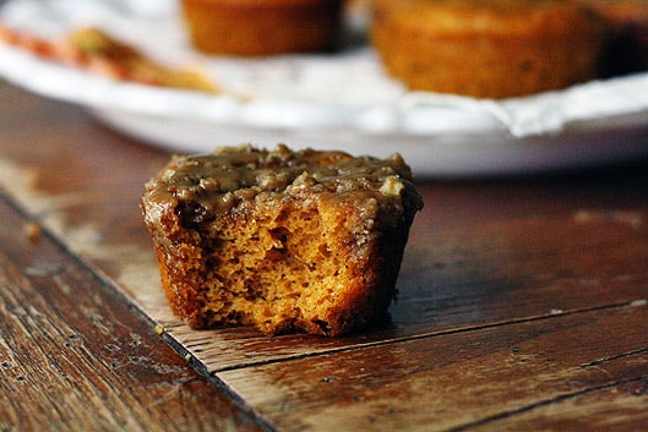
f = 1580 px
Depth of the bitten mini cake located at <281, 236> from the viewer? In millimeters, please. 382 mm.
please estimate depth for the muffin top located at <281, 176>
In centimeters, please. 38.5 cm.
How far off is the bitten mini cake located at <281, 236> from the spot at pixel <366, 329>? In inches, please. 1.2 in.
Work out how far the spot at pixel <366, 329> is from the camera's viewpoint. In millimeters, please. 386 mm.
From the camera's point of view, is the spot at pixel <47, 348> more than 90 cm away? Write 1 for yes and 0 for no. 0
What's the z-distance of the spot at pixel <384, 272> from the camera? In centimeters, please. 38.0 cm.
